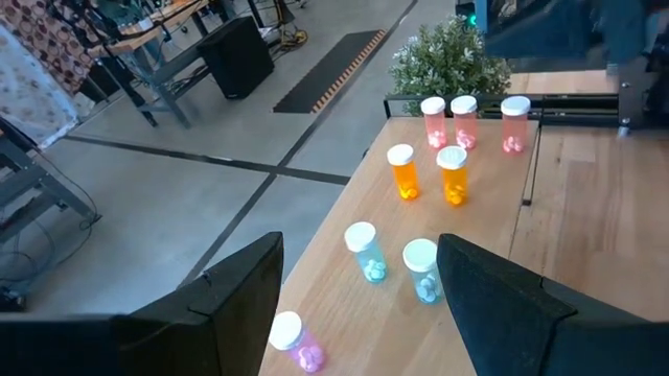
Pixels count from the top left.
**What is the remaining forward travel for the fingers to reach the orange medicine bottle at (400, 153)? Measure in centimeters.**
24.2 cm

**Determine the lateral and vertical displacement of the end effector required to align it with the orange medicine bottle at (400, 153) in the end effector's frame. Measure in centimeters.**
right 5.4 cm and down 2.6 cm

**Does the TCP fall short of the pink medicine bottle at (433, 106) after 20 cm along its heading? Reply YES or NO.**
YES

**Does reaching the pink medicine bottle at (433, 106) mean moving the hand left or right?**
right

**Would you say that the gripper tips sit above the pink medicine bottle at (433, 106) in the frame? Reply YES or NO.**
NO

